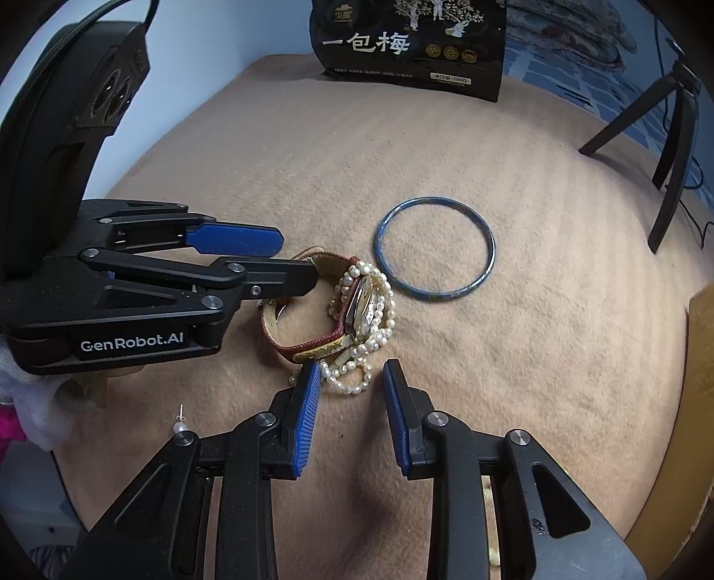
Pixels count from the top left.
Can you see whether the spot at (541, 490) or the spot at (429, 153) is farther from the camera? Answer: The spot at (429, 153)
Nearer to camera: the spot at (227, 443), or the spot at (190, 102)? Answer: The spot at (227, 443)
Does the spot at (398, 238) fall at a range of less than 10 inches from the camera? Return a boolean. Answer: True
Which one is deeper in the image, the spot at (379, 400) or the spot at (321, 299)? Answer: The spot at (321, 299)
